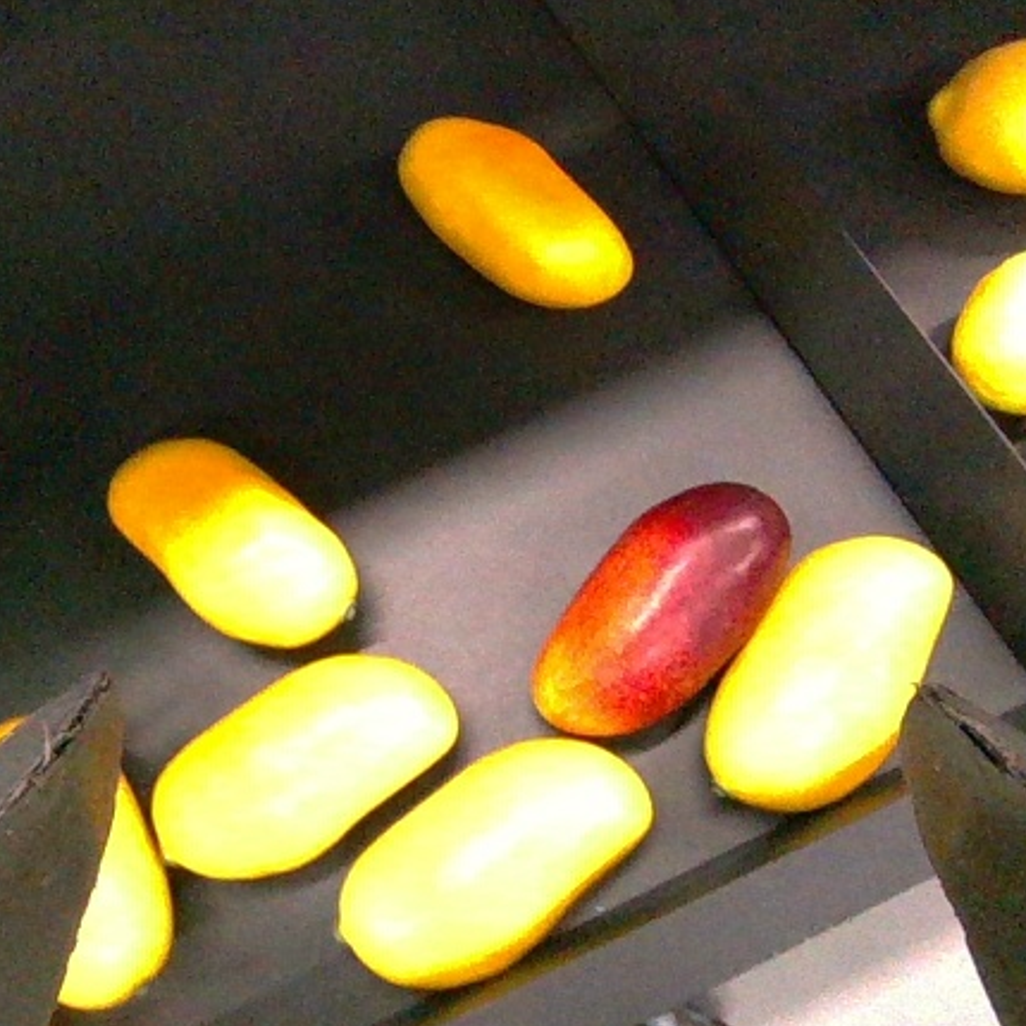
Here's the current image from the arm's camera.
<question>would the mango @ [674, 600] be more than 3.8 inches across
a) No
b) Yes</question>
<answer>a)</answer>
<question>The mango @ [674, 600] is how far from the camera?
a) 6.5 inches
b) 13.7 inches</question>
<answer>b)</answer>
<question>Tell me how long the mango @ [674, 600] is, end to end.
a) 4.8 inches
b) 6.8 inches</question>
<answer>a)</answer>
